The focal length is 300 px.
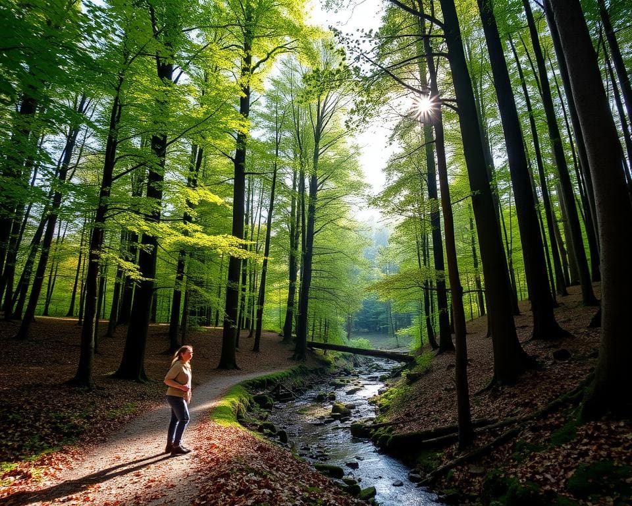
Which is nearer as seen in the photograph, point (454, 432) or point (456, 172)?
point (454, 432)

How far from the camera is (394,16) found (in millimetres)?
9117

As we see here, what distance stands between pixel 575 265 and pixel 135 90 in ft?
73.6

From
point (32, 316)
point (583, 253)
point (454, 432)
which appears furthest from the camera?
point (32, 316)

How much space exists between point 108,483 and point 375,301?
5816 cm

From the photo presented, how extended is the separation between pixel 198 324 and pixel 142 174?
11508mm

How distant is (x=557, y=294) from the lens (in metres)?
16.0

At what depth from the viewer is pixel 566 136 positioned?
17.5m

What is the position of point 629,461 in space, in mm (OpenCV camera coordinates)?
(3932, 2612, 3760)

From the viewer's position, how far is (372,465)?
23.8 ft

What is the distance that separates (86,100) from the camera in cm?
1652

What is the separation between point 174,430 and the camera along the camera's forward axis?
5.56 m

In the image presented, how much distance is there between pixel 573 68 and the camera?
482 cm

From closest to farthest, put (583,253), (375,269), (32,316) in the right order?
1. (583,253)
2. (32,316)
3. (375,269)

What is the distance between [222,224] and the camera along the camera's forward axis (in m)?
17.6

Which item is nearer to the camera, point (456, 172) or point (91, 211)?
point (91, 211)

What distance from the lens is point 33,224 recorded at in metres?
21.2

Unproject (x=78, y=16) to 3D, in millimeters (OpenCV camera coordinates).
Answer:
(-4091, -4068, 5156)

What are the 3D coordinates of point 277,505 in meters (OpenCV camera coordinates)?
(-0.51, 3.34, 3.98)

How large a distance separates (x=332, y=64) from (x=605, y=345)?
69.9 ft

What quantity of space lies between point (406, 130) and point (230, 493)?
322 inches

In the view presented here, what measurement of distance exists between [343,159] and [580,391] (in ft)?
56.7

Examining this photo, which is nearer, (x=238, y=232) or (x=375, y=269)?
(x=238, y=232)
